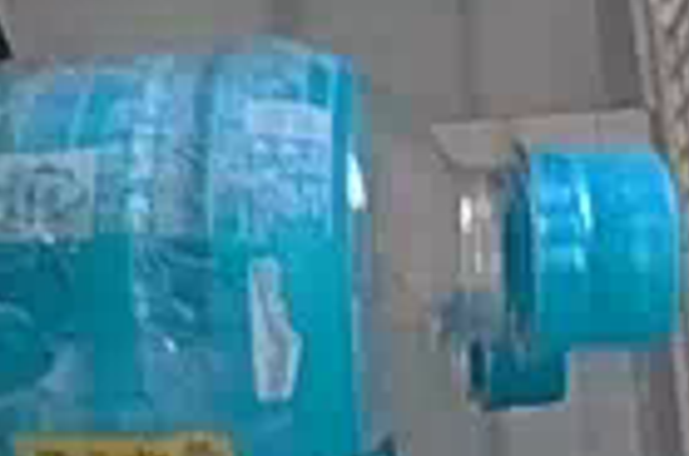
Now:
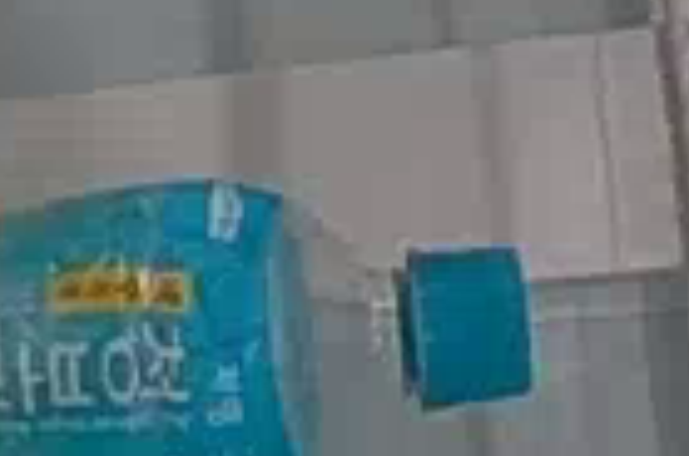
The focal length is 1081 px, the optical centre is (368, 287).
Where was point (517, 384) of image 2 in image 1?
[552, 392]
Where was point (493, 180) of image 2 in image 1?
hidden
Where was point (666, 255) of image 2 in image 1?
hidden
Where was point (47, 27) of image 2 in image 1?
hidden
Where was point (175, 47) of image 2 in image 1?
hidden
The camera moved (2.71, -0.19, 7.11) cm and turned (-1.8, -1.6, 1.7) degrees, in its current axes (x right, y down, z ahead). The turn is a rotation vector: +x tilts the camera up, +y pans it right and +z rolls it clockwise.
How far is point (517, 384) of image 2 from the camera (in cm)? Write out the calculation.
In image 1: (552, 392)
Lens distortion: small
Corrected for the turn = (552, 392) rotated by (1.8, 1.6, -1.7) degrees = (585, 352)
Parallax in x = 585 − 517 = 68 px
Pixels from centre = 585 − 368 = 217 px
Depth = (focal length × move right − pixels from centre × move ahead) ÷ parallax = (1081 × 2.71 − 217 × 7.11) ÷ 68 = (2929.51 − 1542.87) ÷ 68 = 1386.64 ÷ 68 = 20.4 cm
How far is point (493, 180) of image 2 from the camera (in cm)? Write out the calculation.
In image 1: hidden, so can't triangulate
Depth by eye ≈ 35.9 cm
